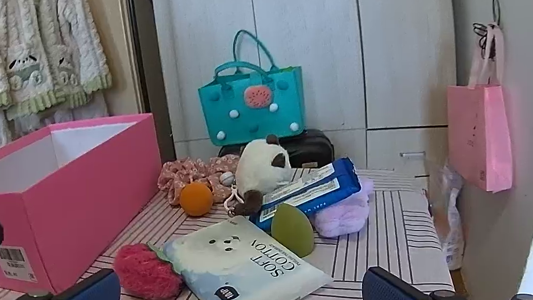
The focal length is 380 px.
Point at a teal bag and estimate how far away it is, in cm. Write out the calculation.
Position in the image: (258, 104)
Edge pixels: (198, 93), (301, 77)
Size in the image = √((301 - 198)² + (93 - 77)²) = 104 px
Physical size ≈ 31.1 cm
Depth = focal length × physical size / size in the image = 380 × 31.1 / 104 = 113.6 cm
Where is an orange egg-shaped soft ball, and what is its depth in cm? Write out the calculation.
Position in the image: (196, 197)
Edge pixels: (196, 182), (196, 216)
Size in the image = 216 - 182 = 34 px
Physical size ≈ 4.1 cm
Depth = focal length × physical size / size in the image = 380 × 4.1 / 34 = 45.8 cm
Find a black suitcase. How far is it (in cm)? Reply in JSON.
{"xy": [311, 149], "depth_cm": 109.8}
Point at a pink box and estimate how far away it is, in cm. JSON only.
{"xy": [64, 188], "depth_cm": 32.1}
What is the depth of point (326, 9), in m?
1.114
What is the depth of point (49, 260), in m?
0.305
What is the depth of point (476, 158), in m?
0.842
